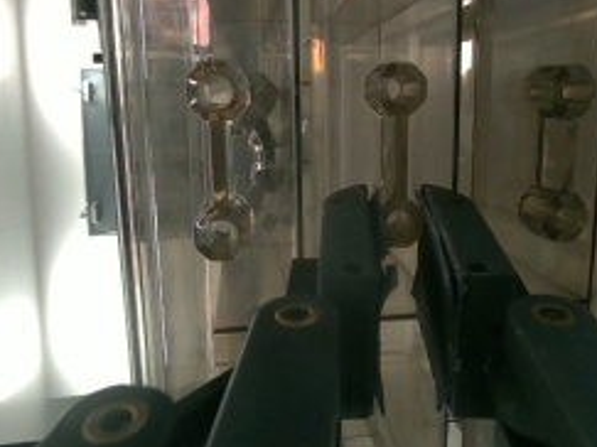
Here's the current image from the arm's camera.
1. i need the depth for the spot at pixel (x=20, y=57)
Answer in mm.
~2949 millimetres.
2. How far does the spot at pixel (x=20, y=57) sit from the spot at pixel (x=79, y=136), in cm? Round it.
~51 centimetres.
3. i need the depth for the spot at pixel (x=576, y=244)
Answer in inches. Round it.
~4 inches.
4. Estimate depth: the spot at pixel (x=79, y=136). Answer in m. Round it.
~3.04 metres.
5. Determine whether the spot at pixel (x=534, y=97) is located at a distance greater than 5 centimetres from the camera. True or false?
True.
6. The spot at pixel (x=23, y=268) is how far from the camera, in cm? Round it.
~305 centimetres.
